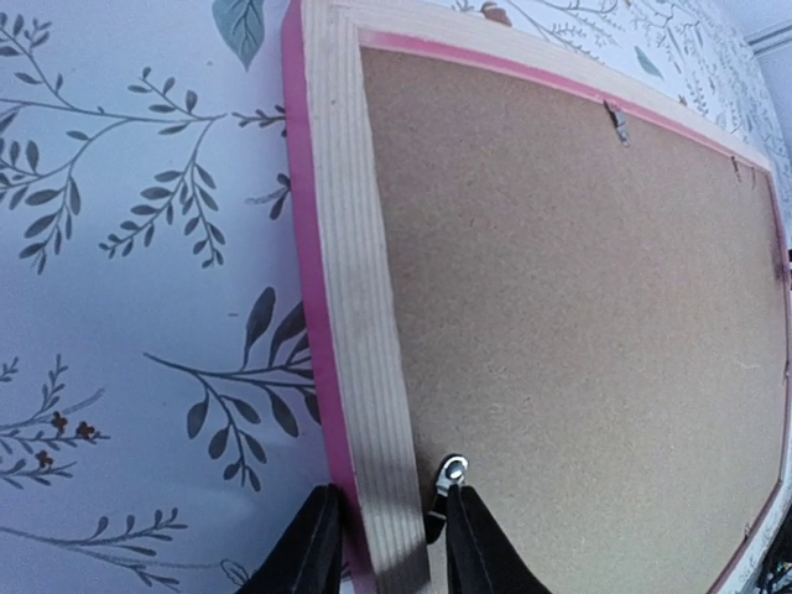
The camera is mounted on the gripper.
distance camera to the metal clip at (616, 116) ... 0.154 meters
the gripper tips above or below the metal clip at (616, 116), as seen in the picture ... below
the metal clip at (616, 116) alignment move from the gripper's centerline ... 0.096 meters right / 0.089 meters up
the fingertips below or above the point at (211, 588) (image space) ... above
